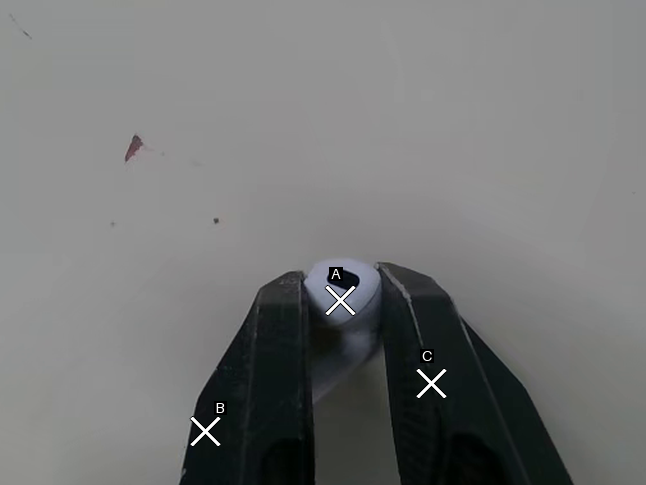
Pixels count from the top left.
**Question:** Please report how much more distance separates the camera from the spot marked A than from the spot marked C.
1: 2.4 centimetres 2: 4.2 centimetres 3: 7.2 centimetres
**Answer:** 1

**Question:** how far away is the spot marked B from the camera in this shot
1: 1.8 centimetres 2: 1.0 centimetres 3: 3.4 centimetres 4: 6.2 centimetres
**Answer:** 4

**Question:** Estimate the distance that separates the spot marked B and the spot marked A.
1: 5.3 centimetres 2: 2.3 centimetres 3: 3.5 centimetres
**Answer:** 3

